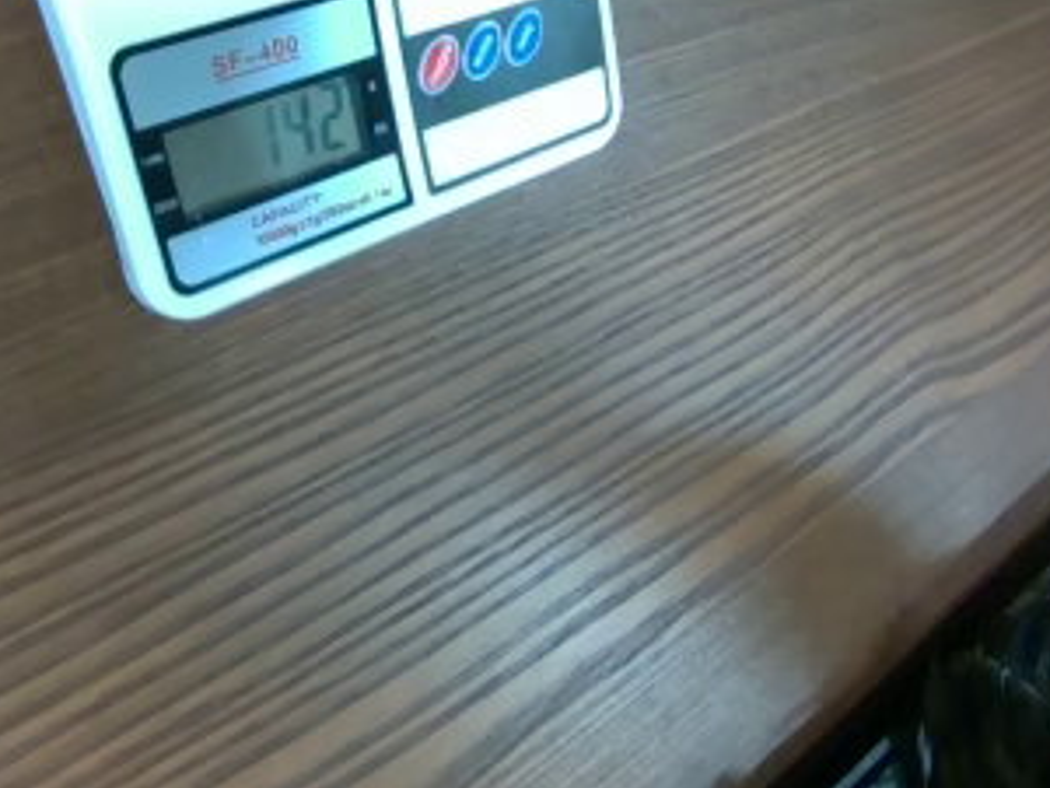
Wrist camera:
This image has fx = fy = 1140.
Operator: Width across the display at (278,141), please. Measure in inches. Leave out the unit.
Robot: 0.8
